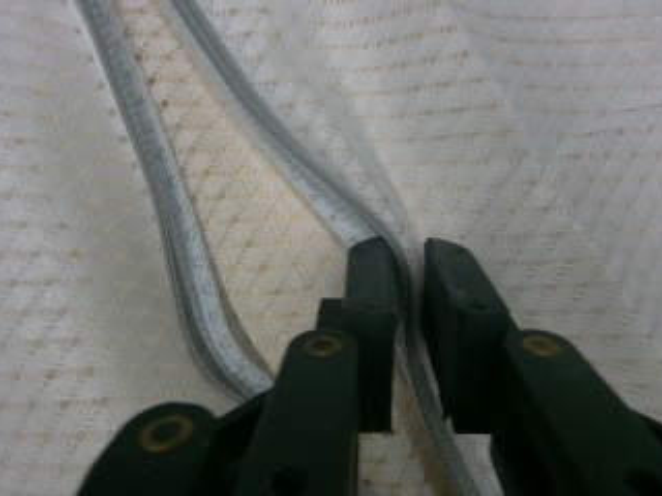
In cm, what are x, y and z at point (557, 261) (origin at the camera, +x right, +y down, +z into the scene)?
(6.6, 0.4, 12.6)

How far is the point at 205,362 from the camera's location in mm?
103

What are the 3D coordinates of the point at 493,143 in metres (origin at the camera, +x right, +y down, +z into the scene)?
(0.046, -0.030, 0.125)

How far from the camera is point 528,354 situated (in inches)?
2.59

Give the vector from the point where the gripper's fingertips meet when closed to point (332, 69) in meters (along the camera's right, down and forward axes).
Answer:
(-0.017, -0.052, 0.004)

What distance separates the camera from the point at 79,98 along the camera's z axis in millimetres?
103

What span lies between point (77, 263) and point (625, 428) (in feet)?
0.33

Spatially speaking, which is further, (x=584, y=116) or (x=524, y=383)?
(x=584, y=116)

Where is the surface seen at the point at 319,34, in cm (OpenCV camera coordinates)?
(-0.3, -5.8, 12.2)

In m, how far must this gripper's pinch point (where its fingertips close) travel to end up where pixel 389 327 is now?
0.04

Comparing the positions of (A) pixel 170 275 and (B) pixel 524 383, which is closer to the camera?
(B) pixel 524 383

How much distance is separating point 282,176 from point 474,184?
5.6 centimetres

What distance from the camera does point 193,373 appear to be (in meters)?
0.10

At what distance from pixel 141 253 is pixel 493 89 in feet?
0.33

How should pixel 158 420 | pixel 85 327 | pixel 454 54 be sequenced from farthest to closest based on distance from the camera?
pixel 454 54, pixel 85 327, pixel 158 420

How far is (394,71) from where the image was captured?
0.413 ft

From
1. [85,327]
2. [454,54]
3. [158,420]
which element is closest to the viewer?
[158,420]

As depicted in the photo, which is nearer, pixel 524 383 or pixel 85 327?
pixel 524 383

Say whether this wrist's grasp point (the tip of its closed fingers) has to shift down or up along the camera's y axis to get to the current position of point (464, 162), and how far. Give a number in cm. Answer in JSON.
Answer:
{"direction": "up", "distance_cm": 3.1}

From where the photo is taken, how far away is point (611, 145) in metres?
0.12

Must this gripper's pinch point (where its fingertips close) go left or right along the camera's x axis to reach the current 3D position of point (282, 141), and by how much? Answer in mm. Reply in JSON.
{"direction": "left", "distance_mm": 29}

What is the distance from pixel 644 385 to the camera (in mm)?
122

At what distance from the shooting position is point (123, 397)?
0.10 m

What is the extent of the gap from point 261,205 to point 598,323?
10.1 cm

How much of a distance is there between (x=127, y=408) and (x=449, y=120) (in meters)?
0.11

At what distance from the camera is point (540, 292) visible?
0.13 metres
